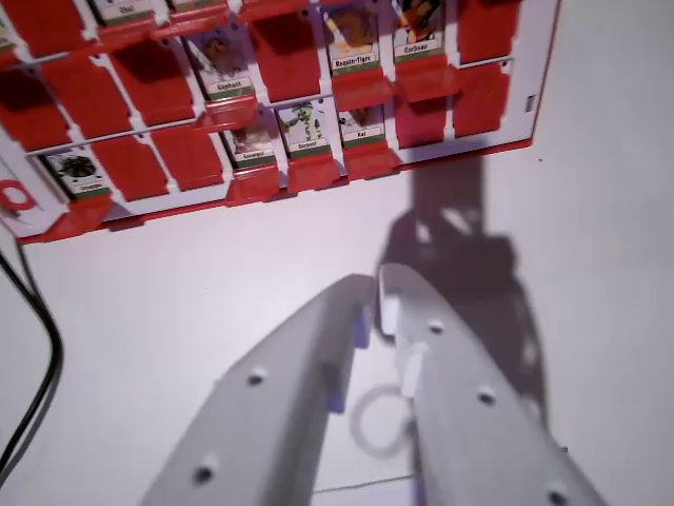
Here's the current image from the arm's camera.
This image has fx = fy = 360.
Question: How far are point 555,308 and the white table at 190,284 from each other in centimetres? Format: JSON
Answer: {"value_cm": 21.6}

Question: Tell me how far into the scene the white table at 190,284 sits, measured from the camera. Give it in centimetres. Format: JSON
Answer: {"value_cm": 22.2}

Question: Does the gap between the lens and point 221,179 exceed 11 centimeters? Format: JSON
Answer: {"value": true}

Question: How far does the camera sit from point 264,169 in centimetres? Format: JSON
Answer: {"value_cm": 20.5}

